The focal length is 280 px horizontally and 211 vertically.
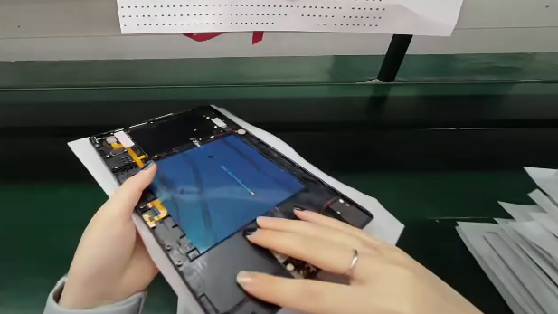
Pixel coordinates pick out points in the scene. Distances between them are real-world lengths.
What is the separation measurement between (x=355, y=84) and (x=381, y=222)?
0.96m

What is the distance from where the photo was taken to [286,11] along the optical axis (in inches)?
8.42

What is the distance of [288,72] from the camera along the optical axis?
1119 millimetres

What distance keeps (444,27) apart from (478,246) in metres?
0.42

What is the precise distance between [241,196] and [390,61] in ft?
3.24

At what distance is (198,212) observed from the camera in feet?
0.81

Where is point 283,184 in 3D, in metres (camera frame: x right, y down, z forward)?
(0.002, 0.032, 0.289)

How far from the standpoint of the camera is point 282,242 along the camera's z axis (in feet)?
0.73

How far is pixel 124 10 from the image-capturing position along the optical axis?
0.573 feet

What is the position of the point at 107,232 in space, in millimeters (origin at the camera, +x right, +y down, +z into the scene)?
(-120, 69, 206)

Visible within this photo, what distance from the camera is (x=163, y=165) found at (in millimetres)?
273

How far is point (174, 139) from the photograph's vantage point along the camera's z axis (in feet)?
0.98

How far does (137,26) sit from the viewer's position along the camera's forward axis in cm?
18.6

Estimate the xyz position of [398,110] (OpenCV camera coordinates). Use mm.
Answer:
(458, -247, 1184)

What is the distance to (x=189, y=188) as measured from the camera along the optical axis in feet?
0.85
